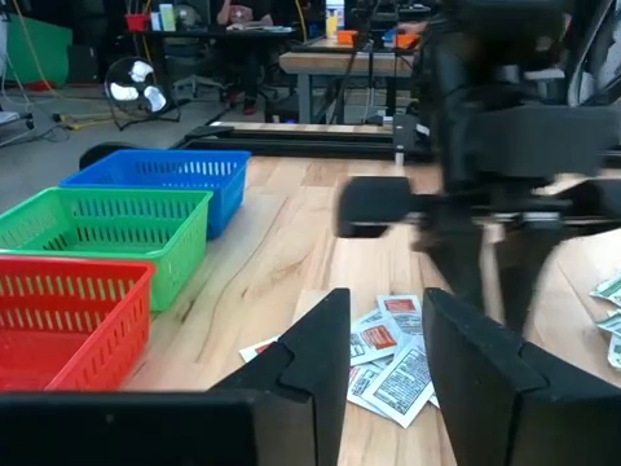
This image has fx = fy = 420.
Q1. Determine if the white packet @ x=397, y=394 is positioned left of the end effector.
A1. no

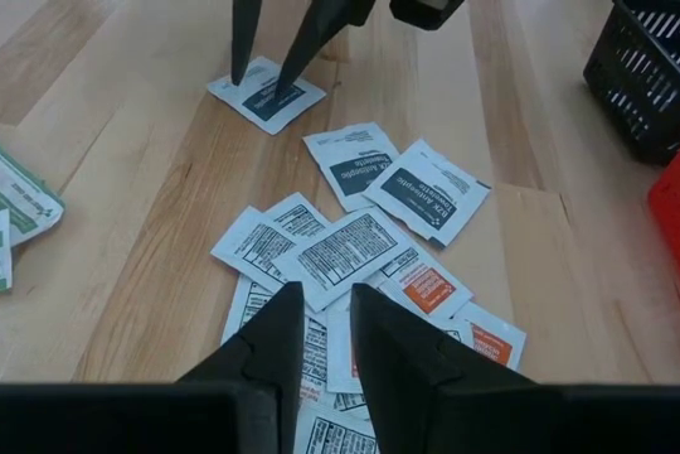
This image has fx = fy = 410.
Q2. Determine if the white antiseptic towelette packet @ x=251, y=96 is positioned left of the end effector.
A2. yes

